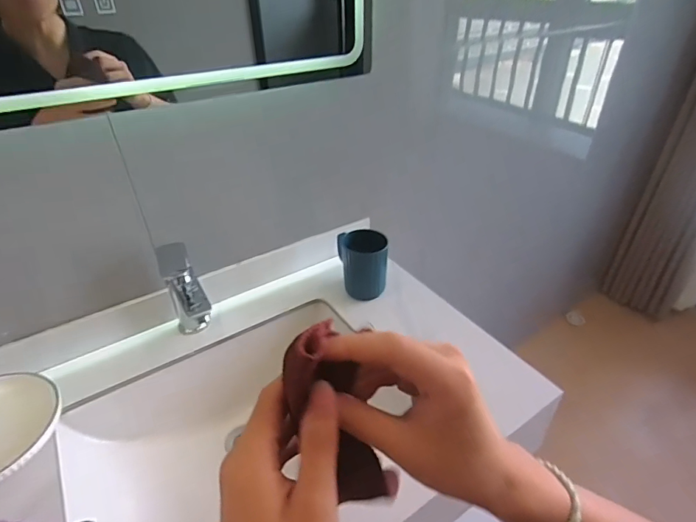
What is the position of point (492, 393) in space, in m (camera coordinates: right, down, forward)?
(0.238, 0.218, 0.692)

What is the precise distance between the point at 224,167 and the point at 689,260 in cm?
190.6

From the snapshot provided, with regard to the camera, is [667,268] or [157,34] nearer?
[667,268]

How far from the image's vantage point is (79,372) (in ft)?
2.121

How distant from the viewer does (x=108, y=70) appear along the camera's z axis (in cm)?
94.7

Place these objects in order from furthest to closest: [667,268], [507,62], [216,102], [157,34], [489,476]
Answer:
[507,62], [157,34], [667,268], [216,102], [489,476]

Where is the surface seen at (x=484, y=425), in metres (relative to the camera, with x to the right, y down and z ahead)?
(0.076, 0.091, 0.233)

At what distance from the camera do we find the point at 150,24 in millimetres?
2075

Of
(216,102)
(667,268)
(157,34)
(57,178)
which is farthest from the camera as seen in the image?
(157,34)

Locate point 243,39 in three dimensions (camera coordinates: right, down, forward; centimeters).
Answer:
(-54.7, -116.6, 225.7)

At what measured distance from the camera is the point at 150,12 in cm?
205.4

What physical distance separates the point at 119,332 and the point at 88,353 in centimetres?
6.6

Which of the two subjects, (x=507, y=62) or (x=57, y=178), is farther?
(x=507, y=62)

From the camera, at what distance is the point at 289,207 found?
946 millimetres

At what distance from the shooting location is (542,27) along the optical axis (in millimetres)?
2166

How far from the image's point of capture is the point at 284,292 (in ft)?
2.660

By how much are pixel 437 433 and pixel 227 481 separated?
11.9cm

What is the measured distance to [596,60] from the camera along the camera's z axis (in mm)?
2224

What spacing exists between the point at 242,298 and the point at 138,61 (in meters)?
0.887

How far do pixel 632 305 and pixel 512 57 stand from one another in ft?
5.037

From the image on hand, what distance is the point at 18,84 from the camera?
3.770 feet

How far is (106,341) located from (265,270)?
0.997 feet

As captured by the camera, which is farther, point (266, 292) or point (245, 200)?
point (245, 200)
